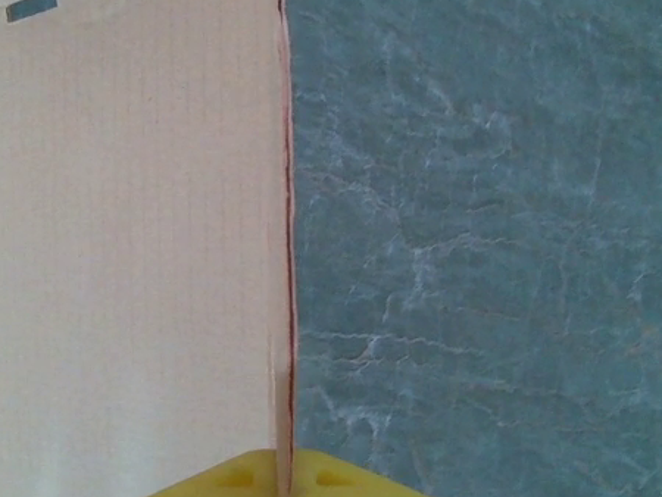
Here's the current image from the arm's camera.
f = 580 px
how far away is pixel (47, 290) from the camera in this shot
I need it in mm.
Approximately 153 mm
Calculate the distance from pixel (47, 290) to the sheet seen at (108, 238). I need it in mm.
Approximately 23 mm
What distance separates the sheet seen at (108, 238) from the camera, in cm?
Approximately 15.1 cm
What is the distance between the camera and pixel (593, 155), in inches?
Approximately 12.6 in
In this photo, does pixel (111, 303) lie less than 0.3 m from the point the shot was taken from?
Yes
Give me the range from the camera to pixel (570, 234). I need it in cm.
Approximately 30.1 cm
